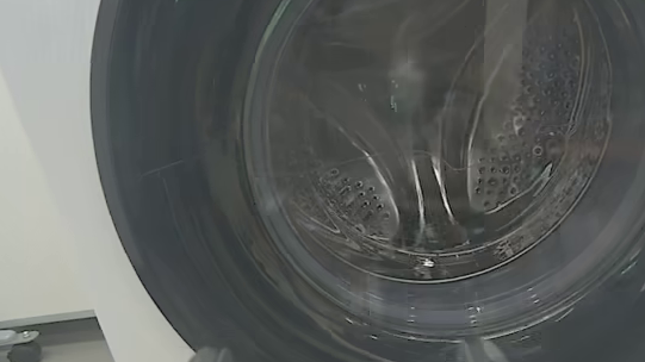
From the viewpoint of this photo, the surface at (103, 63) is 38.8 cm away.
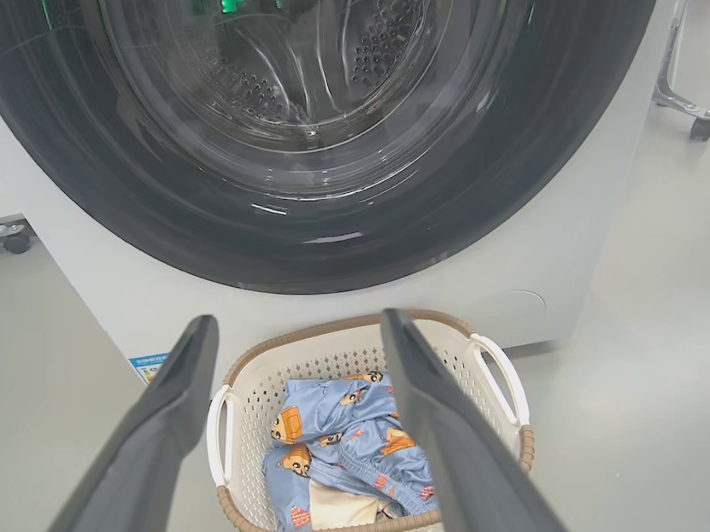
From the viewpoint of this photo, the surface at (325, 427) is 47.0 cm away.
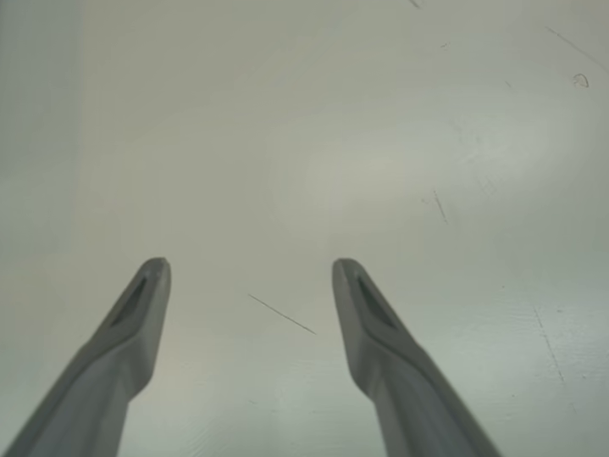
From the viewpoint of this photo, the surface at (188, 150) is 37.1 cm away.
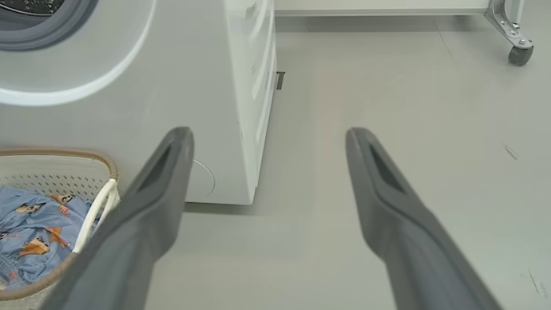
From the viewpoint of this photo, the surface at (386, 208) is 8.7 cm away.
